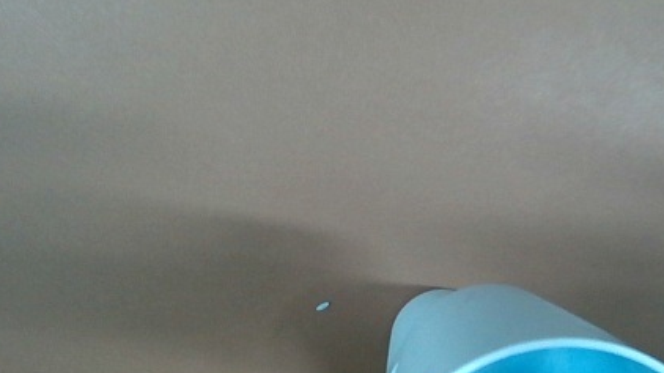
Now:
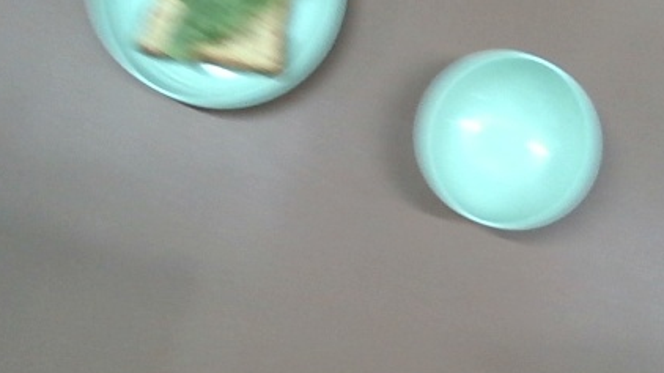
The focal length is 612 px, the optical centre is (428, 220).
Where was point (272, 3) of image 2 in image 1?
out of view
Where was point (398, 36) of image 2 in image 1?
out of view
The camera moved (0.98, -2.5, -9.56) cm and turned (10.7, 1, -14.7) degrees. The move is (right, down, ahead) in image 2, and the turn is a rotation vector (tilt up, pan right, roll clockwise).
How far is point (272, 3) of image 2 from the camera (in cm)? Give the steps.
In image 1: out of view, so can't triangulate
Depth by eye ≈ 48.8 cm
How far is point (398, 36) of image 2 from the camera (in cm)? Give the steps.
In image 1: out of view, so can't triangulate
Depth by eye ≈ 51.5 cm
